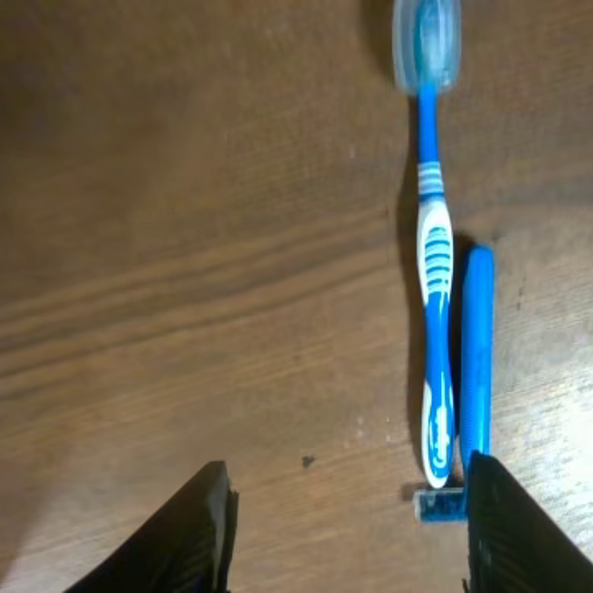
In the wrist camera image, what side-to-side and up-down translation aligns the tool tip with the blue-and-white toothbrush seen at <425, 27>? [mm] No need to be exact. Return JSON. Positive means left and down. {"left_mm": -34, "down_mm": -79}
How far forward until the jaws are level with the blue-and-white toothbrush seen at <425, 27>? [mm] No need to be exact. Return JSON. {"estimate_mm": 140}
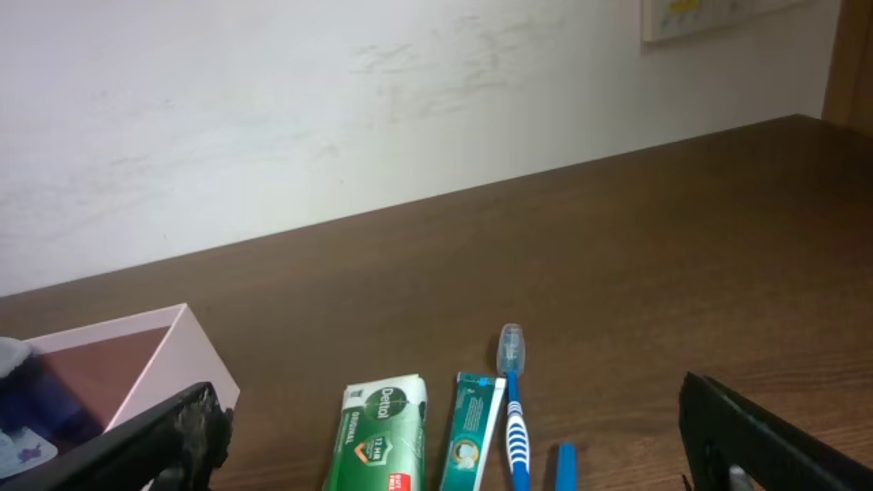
In the wrist camera image, what side-to-side and up-down translation aligns the tool tip with the green Dettol pack seen at <377, 464>? [mm] No need to be exact. Return JSON. Positive means left and down. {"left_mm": 31, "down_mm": 140}
How far forward until the jaws are level with the green Dettol pack seen at <377, 464>? [mm] No need to be exact. Return JSON. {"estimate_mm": 98}
